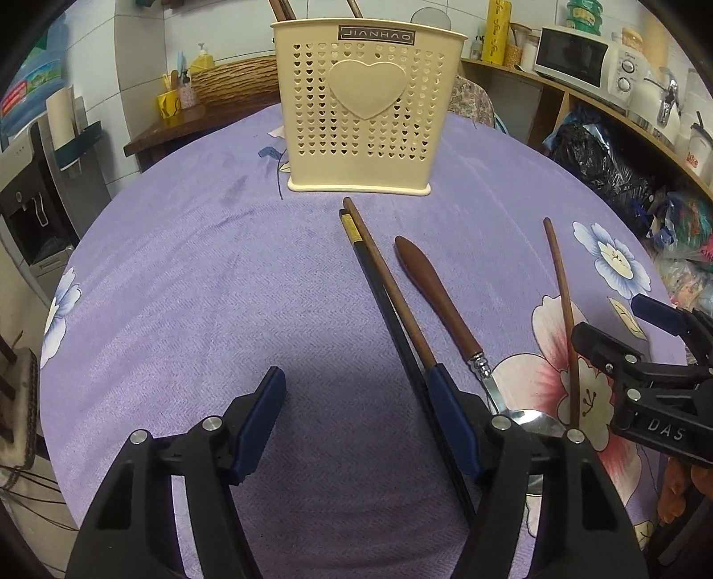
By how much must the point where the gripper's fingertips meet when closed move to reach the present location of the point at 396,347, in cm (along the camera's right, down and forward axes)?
(2.1, -1.0, 0.8)

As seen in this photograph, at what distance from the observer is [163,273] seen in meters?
0.161

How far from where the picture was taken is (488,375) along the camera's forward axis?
12.6 centimetres

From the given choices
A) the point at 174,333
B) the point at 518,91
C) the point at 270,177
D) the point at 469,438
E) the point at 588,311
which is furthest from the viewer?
the point at 518,91

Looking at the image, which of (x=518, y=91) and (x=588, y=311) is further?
(x=518, y=91)

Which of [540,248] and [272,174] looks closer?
[540,248]

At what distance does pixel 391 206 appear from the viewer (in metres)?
0.220

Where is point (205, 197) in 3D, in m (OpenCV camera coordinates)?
(-0.147, -0.098, 0.222)

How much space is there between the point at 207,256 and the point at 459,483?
8.00 inches

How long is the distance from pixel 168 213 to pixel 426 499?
29.5 centimetres

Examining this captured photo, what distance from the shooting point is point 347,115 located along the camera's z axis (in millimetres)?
176

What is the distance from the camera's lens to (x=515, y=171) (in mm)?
308

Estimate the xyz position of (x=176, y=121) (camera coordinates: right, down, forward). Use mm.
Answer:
(-536, -527, 550)

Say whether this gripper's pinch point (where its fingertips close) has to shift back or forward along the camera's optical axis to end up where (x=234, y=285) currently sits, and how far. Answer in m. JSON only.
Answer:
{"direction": "forward", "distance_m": 0.027}

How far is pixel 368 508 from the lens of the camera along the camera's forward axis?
8.9 centimetres

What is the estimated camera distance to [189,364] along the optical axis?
0.123 m

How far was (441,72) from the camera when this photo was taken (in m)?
0.141

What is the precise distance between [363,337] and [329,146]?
158mm

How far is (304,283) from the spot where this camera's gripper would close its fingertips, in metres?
0.062

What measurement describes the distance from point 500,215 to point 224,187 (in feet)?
0.887

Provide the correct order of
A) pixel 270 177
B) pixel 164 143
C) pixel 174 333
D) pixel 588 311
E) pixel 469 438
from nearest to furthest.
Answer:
pixel 469 438, pixel 174 333, pixel 588 311, pixel 270 177, pixel 164 143

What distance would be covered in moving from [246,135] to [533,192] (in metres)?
0.407

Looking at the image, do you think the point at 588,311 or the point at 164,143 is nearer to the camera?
the point at 588,311

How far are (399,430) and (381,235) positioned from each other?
0.437 ft

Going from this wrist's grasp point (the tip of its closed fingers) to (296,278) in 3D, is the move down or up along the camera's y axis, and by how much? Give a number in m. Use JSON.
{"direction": "up", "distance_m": 0.047}

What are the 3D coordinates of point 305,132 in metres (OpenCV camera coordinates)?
(-0.042, -0.133, 0.187)

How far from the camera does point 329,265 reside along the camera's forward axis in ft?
0.564
